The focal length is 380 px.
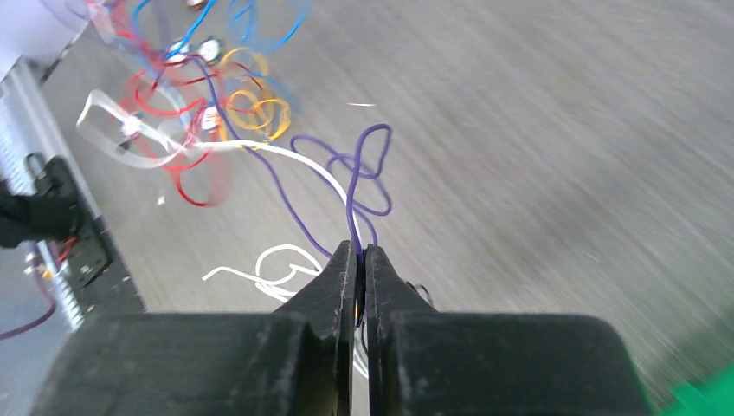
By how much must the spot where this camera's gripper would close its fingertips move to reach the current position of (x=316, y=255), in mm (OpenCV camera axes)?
(-52, 31, 244)

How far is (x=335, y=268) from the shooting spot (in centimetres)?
11.3

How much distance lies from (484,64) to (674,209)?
19.6cm

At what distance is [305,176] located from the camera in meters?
0.41

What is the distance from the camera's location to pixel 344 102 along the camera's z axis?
0.40m

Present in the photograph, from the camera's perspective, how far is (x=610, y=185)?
30.3 centimetres

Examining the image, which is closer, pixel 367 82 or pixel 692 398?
pixel 692 398

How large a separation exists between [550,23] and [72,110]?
2.138ft

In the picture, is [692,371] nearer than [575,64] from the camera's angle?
Yes

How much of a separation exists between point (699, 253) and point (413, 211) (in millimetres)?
224

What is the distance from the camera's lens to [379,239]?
0.37 metres

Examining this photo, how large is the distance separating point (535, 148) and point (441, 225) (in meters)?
0.11

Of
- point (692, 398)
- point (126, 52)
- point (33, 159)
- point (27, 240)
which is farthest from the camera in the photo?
point (33, 159)

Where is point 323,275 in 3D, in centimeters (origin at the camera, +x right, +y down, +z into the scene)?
(-1.3, 1.9, 10.7)

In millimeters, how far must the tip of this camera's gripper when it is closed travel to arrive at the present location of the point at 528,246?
223

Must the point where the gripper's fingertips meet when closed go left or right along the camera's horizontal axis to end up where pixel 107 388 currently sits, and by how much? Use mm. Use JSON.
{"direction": "left", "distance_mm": 18}

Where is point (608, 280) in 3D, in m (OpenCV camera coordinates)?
(0.193, 0.057, 0.298)

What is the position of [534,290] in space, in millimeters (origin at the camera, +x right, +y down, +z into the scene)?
(141, 69, 318)

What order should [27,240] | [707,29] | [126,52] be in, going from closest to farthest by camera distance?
[707,29] < [27,240] < [126,52]

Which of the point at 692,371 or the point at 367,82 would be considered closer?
the point at 692,371

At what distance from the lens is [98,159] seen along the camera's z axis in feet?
1.74

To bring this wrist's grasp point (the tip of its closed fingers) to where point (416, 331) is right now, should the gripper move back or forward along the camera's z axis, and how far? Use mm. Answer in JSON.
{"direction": "back", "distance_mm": 116}

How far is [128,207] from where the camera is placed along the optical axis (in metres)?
0.50

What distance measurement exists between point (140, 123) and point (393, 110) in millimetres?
358

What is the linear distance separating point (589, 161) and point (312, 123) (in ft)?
0.88

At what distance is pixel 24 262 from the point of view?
565mm

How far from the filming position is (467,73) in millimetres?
352
